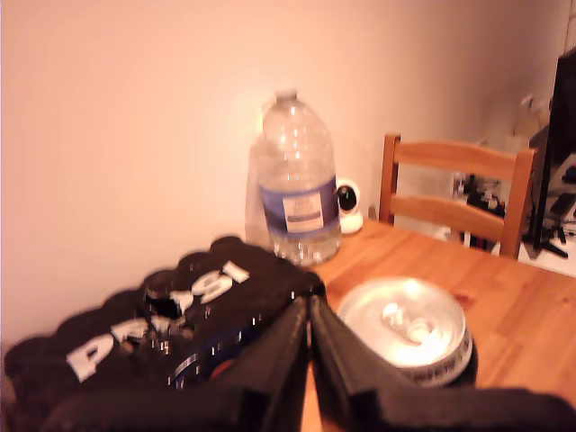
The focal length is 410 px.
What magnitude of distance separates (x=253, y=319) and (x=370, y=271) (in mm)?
320

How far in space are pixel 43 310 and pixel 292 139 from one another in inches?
18.52

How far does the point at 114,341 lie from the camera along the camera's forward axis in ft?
1.702

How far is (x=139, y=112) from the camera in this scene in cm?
61.5

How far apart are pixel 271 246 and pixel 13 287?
17.27 inches

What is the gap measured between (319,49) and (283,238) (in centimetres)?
39.3

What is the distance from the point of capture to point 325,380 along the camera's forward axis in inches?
3.89

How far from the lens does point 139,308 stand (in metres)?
0.586

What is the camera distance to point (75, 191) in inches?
22.88

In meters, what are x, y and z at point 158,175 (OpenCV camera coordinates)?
(-0.220, -0.073, 0.662)

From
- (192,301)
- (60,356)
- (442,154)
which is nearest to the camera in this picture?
(60,356)

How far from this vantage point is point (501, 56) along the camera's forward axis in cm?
142.4

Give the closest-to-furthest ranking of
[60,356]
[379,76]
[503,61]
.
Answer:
[60,356], [379,76], [503,61]

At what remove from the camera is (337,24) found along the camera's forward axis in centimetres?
84.9

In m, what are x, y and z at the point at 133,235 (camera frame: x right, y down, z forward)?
(-0.259, 0.023, 0.659)

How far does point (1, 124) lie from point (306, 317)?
54.8 centimetres

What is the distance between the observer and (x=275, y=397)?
8.3cm

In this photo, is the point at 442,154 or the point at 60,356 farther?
the point at 442,154

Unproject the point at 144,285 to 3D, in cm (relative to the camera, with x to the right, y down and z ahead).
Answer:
(-23.1, 10.0, 62.9)

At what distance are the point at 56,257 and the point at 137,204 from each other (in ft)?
0.446

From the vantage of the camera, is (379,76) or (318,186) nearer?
(318,186)

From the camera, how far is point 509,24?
55.21 inches

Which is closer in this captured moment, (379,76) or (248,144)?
(248,144)
